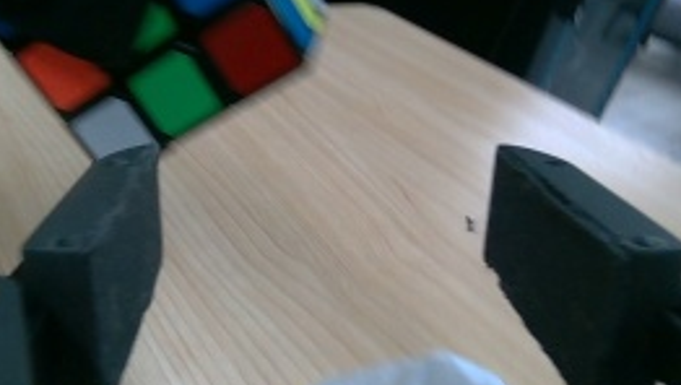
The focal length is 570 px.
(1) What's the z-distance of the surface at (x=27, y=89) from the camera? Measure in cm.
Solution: 32.1 cm
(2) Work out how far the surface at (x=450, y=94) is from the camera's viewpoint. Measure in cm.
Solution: 46.8 cm
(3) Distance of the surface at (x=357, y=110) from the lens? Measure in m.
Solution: 0.403 m
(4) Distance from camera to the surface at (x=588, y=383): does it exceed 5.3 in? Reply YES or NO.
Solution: NO
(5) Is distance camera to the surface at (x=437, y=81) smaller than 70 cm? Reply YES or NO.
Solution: YES
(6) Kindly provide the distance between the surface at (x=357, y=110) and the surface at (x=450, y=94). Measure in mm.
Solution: 103 mm
